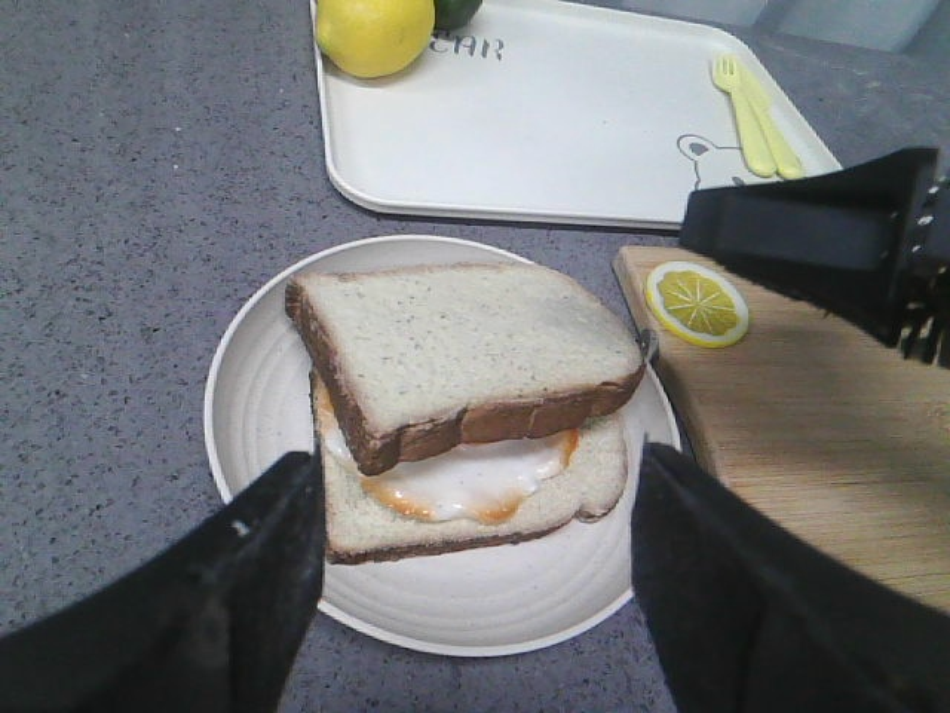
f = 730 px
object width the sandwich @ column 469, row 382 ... 5.3 inches
